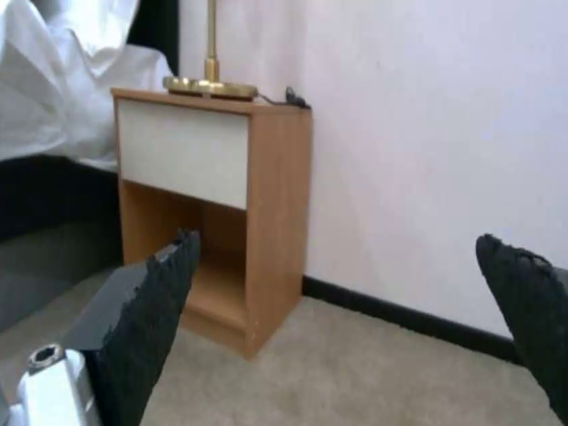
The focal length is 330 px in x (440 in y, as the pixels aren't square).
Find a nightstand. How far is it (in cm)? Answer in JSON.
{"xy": [218, 168], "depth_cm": 70.4}
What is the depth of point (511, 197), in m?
0.79
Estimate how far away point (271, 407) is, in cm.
67.3
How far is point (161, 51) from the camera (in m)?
1.04
